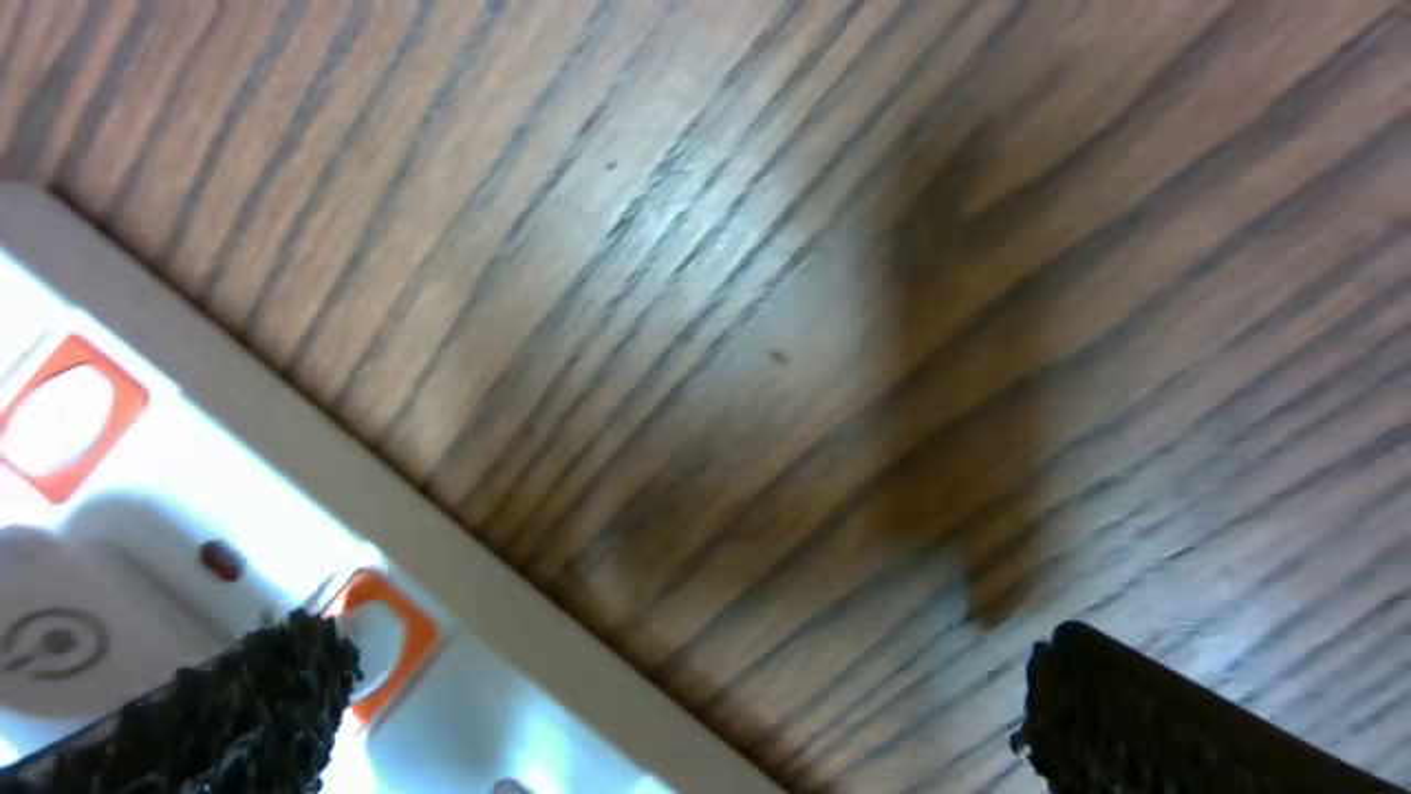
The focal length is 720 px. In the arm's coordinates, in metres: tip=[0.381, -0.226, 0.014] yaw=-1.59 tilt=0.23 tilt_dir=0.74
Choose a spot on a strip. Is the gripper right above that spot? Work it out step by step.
Strip: at (490, 578)
Where the gripper would land: (720, 575)
Error right in the image: about -0.037 m
Error up in the image: about -0.001 m
Image right, in the arm's axes = (cos(yaw), sin(yaw)) = (cos(-1.59), sin(-1.59)) = (-0.019, -1.000)
Image up, in the arm's axes = (-sin(yaw), cos(yaw)) = (1.000, -0.019)
Move = error right * image right + error up * image up = -0.037 * (-0.019, -1.000) + (-0.001) * (1.000, -0.019) = (0.000, 0.037) m
Goal = tip + move = (0.381, -0.226) + (0.000, 0.037) = (0.381, -0.189) m
Length of the move = sqrt(0.000^2 + 0.037^2) = 0.037 m
Lined up (within 0.02 m)? 0.037 >= 0.02, so no
